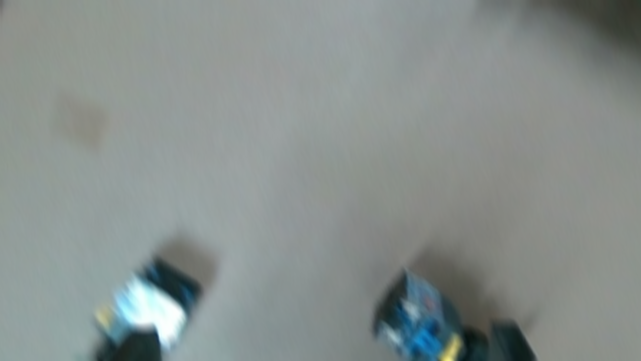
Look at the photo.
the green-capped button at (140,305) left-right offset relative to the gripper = 108 mm left.
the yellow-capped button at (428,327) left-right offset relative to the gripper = 44 mm right.
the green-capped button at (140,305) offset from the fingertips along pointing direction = 126 mm.
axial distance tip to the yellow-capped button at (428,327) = 118 mm.
